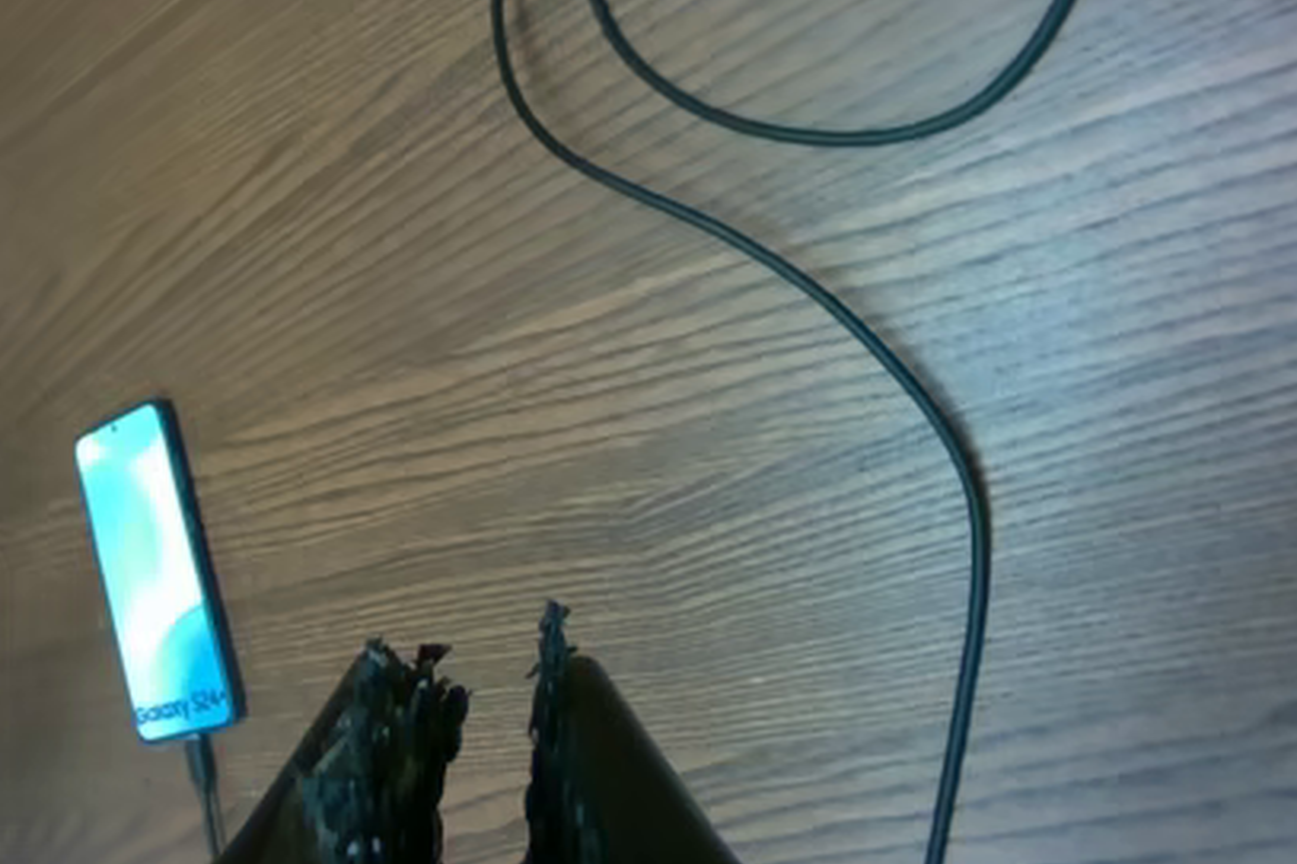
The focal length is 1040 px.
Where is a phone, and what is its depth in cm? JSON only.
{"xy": [170, 623], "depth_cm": 49.8}
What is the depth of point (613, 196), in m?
0.377
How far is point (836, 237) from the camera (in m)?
0.333
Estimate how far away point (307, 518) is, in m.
0.459
